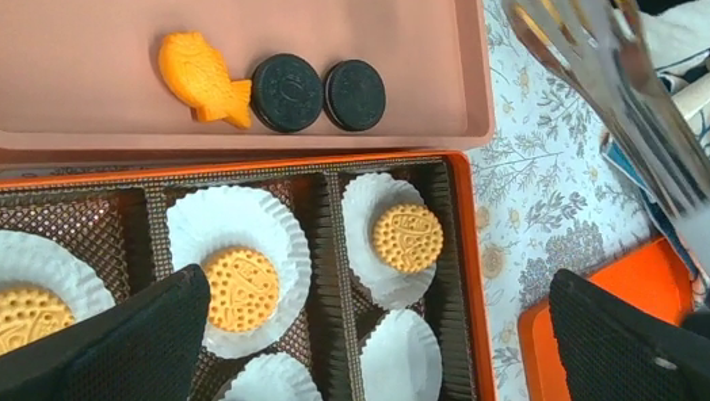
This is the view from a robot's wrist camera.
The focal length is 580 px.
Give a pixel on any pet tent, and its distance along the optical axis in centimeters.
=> I'd need a view that shows the pet tent, and this one doesn't.
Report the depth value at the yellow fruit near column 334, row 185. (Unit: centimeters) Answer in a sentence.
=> No yellow fruit in view, so I can't say.
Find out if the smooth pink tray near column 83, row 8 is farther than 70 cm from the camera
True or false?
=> false
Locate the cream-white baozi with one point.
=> I'd need a view that shows the cream-white baozi, and this one doesn't.
